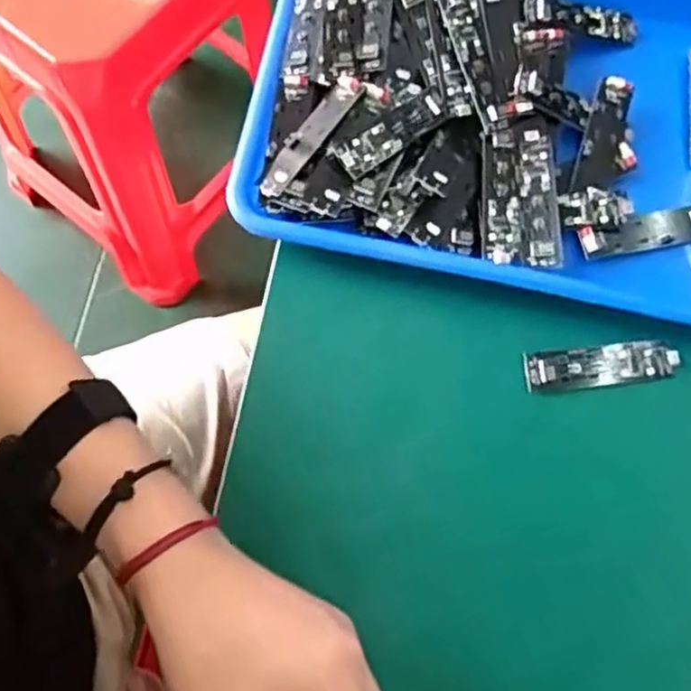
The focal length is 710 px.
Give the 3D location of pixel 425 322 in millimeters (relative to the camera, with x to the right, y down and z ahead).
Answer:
(48, -15, 436)

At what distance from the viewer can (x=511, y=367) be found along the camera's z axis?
1.430ft

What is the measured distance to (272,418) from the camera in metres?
0.429

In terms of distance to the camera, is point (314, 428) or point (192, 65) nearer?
point (314, 428)

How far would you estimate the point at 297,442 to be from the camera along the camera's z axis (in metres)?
0.430

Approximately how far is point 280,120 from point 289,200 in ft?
0.191

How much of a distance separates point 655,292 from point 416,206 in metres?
0.152

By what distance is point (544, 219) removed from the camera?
0.445 meters

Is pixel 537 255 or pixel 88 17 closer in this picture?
pixel 537 255

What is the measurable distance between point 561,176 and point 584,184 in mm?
16

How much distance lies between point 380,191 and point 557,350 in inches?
5.66

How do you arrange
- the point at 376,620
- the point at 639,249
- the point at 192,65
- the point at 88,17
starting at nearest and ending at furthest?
the point at 376,620, the point at 639,249, the point at 88,17, the point at 192,65

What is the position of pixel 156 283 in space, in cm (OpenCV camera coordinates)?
(-31.3, -10.4, 114.5)

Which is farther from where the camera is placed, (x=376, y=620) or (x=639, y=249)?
(x=639, y=249)

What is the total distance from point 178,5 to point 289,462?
1.764 feet

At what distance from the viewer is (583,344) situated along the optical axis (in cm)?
43.6

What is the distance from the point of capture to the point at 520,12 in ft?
1.506

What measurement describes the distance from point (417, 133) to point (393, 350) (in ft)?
0.450

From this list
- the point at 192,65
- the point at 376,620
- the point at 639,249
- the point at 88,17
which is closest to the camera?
the point at 376,620

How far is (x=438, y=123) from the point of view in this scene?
17.50 inches

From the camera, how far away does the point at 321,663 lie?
0.982 ft

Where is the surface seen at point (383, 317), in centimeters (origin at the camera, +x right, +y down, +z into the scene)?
(2.3, -1.8, 43.6)

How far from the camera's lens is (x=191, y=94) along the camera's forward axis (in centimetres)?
130.1
